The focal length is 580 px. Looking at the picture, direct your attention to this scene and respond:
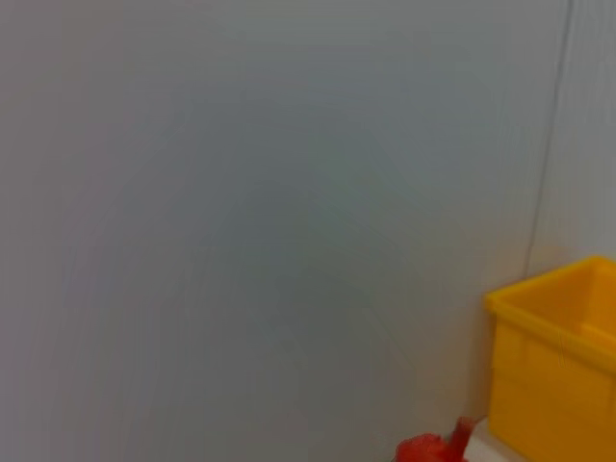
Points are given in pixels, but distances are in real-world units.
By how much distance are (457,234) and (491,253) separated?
1.84 inches

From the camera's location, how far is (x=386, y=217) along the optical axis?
0.328 meters

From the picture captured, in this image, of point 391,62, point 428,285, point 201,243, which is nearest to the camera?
point 201,243

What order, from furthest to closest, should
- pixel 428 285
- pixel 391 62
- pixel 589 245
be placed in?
1. pixel 589 245
2. pixel 428 285
3. pixel 391 62

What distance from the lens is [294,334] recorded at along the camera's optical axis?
1.021 ft

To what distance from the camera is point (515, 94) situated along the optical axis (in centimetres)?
37.0

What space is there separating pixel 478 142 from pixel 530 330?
13.0cm

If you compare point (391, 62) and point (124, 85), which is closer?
point (124, 85)

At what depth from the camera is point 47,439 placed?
9.52 inches

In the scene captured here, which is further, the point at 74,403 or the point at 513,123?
the point at 513,123

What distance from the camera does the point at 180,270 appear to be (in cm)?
25.5

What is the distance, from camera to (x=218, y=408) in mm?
294

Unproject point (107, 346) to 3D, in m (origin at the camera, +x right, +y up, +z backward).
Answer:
(-0.081, -0.047, -0.245)

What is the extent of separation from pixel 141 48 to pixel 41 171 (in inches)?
2.25

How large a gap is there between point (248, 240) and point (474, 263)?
18.9 centimetres

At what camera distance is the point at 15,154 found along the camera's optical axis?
201 mm

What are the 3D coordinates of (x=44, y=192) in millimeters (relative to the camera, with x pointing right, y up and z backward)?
(-91, 15, -210)

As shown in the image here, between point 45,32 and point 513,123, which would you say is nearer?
point 45,32

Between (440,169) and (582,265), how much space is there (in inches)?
7.66

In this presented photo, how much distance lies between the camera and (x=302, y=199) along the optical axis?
0.939ft

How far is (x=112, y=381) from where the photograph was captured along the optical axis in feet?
0.825

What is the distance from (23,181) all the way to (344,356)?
8.04 inches

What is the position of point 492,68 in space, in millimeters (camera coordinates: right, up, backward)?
(112, 97, -347)
